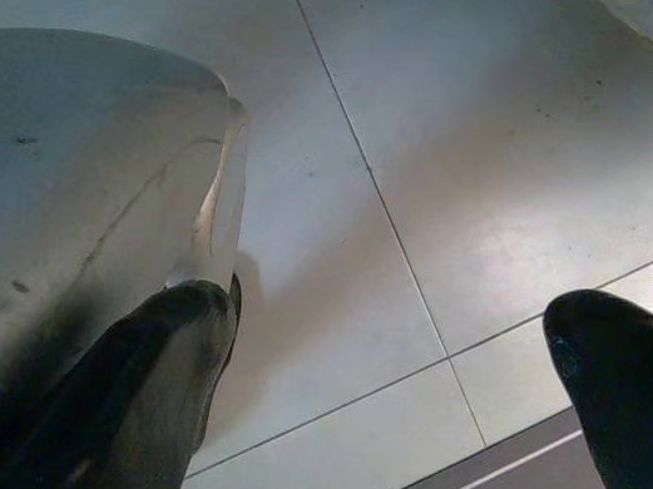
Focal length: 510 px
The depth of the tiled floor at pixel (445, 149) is 0.508 meters.
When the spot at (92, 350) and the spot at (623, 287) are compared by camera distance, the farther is the spot at (623, 287).
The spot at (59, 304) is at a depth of 0.083 meters.
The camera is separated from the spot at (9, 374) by 0.073 meters.
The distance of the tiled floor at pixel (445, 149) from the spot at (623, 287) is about 0.236 meters.
